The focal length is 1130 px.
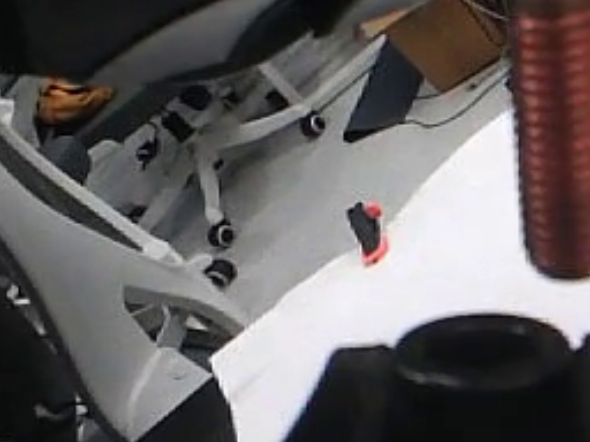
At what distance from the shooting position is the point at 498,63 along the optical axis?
2489 millimetres

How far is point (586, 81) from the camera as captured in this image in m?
0.100

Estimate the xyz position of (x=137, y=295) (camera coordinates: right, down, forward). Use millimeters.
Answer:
(-155, 73, 1199)

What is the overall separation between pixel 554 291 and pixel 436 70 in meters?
2.047

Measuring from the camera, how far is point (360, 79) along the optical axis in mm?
3011

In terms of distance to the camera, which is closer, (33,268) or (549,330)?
(549,330)

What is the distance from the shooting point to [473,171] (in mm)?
678

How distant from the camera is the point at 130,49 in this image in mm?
139

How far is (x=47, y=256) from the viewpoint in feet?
3.746

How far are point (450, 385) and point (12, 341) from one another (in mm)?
1295

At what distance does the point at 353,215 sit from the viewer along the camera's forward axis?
2.374ft

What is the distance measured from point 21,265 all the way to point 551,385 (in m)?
1.068

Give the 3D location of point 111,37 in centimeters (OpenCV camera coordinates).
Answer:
(-2.2, -2.2, 13.8)

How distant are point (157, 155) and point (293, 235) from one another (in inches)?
39.23

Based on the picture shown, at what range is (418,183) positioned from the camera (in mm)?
2345

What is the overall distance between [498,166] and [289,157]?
2.264 metres

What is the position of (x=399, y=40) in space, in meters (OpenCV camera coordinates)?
(0.230, -0.404, 2.516)

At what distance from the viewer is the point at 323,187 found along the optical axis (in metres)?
2.637

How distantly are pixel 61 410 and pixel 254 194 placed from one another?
1576 millimetres
